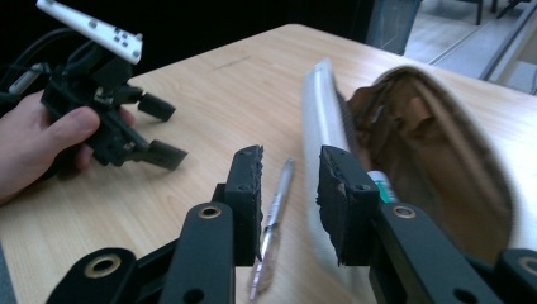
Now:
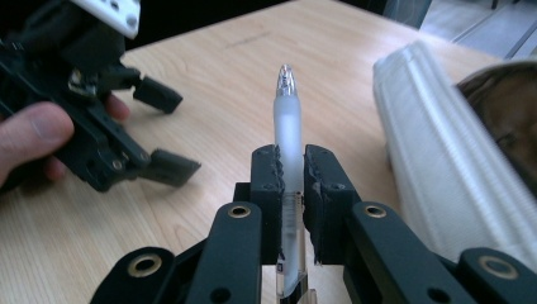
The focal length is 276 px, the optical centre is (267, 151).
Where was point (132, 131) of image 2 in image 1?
[137, 130]
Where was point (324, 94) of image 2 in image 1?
[289, 102]
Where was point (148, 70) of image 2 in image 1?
[150, 89]
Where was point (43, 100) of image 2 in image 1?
[80, 106]
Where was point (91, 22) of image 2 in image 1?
[111, 55]
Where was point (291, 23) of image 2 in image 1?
[269, 48]
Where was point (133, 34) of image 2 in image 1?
[137, 62]
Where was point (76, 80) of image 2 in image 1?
[100, 93]
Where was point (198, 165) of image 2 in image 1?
[185, 153]
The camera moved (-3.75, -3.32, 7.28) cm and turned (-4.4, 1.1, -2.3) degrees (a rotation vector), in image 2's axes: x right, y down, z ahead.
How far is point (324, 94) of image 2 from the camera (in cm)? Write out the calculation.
Match in image 1: (289, 102)
Lens distortion: small
With the camera's turn undone = (289, 102) rotated by (4.4, -1.1, 2.3) degrees = (286, 81)
Parallax in x = 286 - 324 = -38 px
Pixels from centre = 286 - 267 = 19 px
Depth = (focal length · move right - pixels from centre · move ahead) / parallax = (276 · (-3.75) - 19 · 7.28) / (-38) = (-1035 - 138.32) / (-38) = -1173.32 / (-38) = 30.9 cm
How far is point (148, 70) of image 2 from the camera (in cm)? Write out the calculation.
Match in image 1: (150, 89)
Lens distortion: small
With the camera's turn undone = (150, 89) rotated by (4.4, -1.1, 2.3) degrees = (144, 61)
Parallax in y = 61 - 70 = -9 px, too small to triangulate
Depth by eye ≈ 33.2 cm
